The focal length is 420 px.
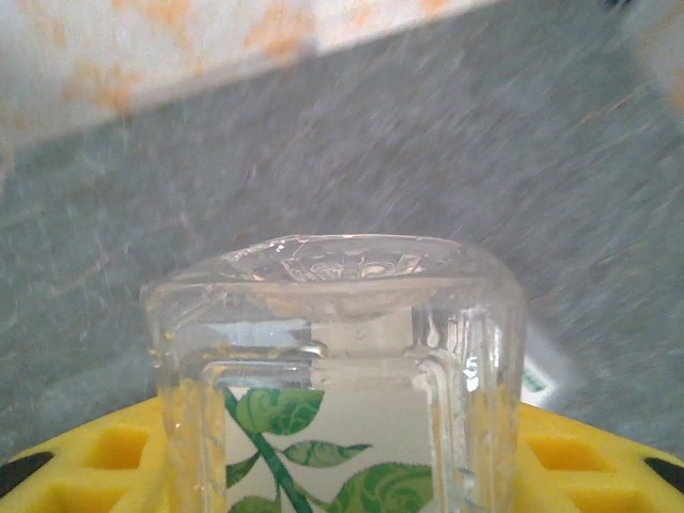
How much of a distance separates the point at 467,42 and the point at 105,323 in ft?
1.266

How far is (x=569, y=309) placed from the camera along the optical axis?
321mm

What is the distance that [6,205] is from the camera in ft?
1.086

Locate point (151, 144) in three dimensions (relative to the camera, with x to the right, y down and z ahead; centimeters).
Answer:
(-16.3, -9.0, 34.6)

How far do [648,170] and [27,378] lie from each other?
0.516 m

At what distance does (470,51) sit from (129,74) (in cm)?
28.8

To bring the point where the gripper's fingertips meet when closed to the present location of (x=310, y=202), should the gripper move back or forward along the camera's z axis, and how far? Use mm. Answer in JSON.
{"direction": "forward", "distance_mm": 244}

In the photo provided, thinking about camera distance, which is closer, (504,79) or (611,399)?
(611,399)

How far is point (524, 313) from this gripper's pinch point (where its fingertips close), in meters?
0.259

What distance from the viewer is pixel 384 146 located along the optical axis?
35.0 cm

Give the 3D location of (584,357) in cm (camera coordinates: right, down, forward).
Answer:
(17.9, 7.9, 31.2)

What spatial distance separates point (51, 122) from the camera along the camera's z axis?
33.3cm

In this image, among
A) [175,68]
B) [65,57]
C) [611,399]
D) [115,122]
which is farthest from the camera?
[115,122]

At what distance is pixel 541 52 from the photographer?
0.377 meters

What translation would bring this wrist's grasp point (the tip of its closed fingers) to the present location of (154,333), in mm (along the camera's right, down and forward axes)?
(-139, 23, 207)

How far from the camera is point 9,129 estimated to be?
1.065 ft

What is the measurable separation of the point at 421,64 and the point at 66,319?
357mm

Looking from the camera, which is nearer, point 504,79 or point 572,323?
point 572,323

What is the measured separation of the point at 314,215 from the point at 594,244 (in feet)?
0.744

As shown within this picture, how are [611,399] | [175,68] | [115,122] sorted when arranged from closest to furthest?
[611,399]
[175,68]
[115,122]

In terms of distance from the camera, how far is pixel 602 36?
38.3cm

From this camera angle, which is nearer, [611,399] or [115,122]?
[611,399]

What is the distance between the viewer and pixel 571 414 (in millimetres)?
303

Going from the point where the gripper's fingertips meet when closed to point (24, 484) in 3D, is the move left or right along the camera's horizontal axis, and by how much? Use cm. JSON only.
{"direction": "left", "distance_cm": 4.4}

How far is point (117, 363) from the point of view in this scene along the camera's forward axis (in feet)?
0.998

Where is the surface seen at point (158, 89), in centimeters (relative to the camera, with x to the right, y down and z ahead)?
(-15.5, -13.5, 34.2)
